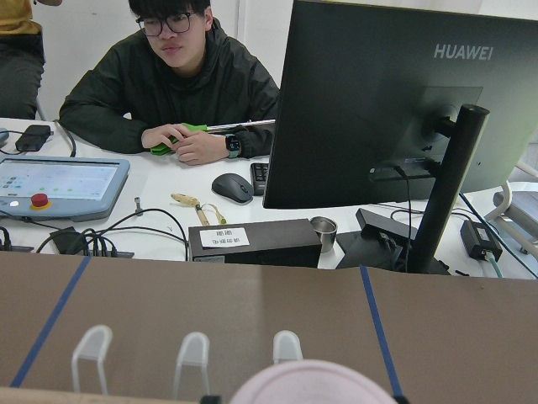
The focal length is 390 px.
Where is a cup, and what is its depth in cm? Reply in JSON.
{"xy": [325, 227], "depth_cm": 78.5}
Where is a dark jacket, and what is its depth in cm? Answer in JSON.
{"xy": [234, 90], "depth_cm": 111.2}
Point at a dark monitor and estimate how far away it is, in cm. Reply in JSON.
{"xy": [374, 75], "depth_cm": 53.9}
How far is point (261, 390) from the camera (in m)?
0.16
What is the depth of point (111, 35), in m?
2.14
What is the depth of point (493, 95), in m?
0.62
